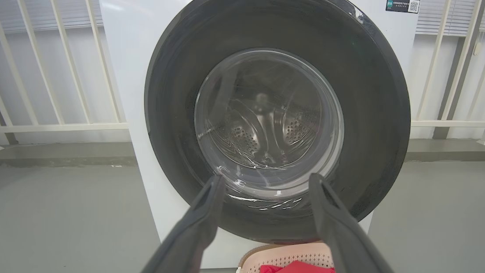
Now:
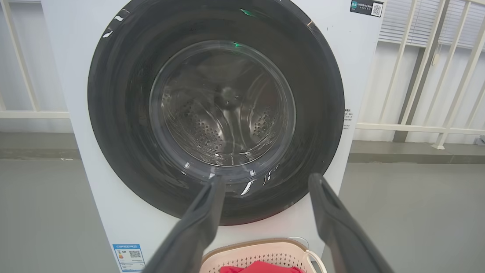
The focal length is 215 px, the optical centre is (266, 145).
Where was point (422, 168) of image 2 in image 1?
[467, 167]
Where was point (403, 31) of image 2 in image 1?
[440, 21]
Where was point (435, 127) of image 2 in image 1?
[480, 121]
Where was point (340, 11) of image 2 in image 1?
[376, 11]
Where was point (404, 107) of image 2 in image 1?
[444, 101]
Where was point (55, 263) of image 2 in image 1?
[112, 259]
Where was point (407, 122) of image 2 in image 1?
[448, 117]
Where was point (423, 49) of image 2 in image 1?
[462, 38]
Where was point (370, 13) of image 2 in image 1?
[407, 10]
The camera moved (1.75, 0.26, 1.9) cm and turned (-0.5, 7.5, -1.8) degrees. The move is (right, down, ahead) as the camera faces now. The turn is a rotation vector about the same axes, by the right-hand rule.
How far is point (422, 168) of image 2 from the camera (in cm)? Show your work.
Same point in image 1: (467, 167)
Lens distortion: too large to triangulate
Depth by eye: about 137.0 cm
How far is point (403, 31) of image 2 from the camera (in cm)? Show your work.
Same point in image 1: (440, 21)
Lens distortion: too large to triangulate
Depth by eye: about 125.6 cm
